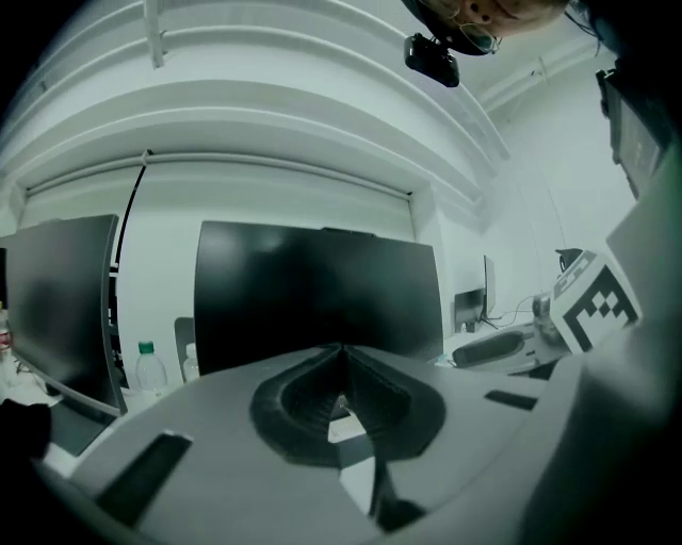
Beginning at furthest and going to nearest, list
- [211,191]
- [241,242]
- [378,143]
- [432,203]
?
[432,203] → [378,143] → [211,191] → [241,242]

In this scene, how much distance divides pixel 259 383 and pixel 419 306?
0.375 m

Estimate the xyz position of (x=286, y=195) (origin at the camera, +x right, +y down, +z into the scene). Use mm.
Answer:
(-283, -383, 753)

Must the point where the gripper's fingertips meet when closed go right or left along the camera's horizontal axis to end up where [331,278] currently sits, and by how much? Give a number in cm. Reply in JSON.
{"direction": "left", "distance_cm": 2.5}

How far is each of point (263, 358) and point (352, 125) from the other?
1.134 metres

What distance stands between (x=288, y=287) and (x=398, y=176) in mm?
1072

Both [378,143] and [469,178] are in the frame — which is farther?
[469,178]

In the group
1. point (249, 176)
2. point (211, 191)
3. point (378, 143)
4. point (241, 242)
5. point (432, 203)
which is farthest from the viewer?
point (432, 203)

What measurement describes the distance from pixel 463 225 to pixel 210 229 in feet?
5.365

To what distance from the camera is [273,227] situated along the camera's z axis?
0.821ft

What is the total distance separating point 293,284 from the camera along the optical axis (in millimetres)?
248

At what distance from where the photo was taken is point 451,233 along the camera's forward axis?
1.046 meters

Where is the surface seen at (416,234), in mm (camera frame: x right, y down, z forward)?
(553, -265, 1118)

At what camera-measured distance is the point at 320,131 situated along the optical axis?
2.117ft

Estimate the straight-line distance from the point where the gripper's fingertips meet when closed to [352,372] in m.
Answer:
0.020

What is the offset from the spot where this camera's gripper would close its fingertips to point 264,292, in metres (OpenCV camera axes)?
(-0.124, -0.020, 0.117)

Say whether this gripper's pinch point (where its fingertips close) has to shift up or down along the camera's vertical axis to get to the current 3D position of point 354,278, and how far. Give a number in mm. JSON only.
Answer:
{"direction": "up", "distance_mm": 38}

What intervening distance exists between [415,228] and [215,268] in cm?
122.6

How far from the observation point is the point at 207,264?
19.7 centimetres

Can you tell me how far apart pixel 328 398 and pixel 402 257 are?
0.331 meters

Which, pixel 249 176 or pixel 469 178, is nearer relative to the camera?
pixel 249 176

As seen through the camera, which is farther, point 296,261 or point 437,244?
point 437,244

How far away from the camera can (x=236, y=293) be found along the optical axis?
0.686ft

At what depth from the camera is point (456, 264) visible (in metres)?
1.022

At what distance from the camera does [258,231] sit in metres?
0.238

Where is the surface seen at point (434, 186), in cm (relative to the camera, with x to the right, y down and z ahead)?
(69.3, -62.7, 102.9)

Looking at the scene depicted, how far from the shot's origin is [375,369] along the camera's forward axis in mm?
75
